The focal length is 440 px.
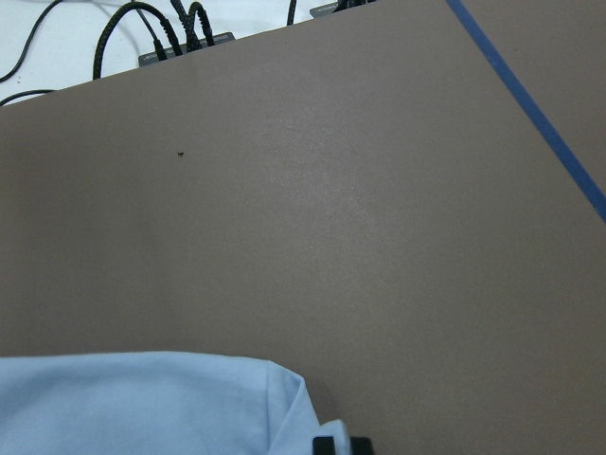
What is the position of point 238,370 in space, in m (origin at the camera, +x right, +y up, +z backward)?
(-0.032, -0.069, -0.210)

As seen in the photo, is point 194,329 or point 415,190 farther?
point 415,190

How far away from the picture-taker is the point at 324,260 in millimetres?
236

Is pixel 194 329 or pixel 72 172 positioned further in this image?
pixel 72 172

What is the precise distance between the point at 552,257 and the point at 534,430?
89mm

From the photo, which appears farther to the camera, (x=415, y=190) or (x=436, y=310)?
(x=415, y=190)

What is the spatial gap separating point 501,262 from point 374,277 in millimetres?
69

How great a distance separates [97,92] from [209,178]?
10.5 cm

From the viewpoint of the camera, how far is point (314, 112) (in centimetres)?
28.1

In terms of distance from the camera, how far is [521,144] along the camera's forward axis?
0.267 meters

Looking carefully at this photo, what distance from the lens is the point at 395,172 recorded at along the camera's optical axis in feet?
0.853

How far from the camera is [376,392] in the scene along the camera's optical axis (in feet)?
0.678

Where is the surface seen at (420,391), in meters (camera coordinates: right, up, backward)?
(0.055, -0.078, -0.207)

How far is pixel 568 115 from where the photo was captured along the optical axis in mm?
276

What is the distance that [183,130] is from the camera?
10.85 inches

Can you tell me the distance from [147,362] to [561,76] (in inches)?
12.09

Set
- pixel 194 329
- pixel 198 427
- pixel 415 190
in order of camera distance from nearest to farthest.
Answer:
pixel 198 427, pixel 194 329, pixel 415 190

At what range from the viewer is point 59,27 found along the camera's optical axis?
0.465 m

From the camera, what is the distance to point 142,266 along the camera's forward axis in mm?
236

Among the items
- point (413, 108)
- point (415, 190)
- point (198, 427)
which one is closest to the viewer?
point (198, 427)

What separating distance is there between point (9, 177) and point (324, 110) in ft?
0.642

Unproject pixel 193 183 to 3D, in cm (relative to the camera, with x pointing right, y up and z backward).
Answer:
(-6.5, 2.5, -25.9)

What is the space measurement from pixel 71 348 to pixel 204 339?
6.6 cm
